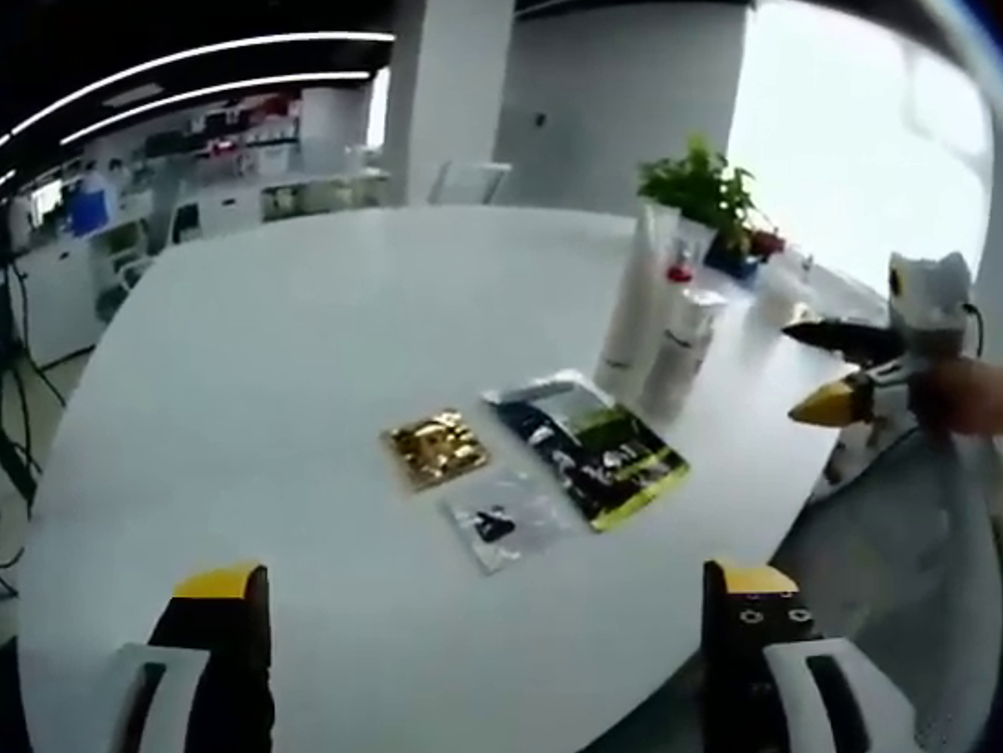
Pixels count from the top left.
To fit around the gold foil packet near (438, 447), the fingers should spread 6.4 cm.
For the potted plant near (701, 185) versus the gold foil packet near (438, 447), the deeper object is the potted plant.
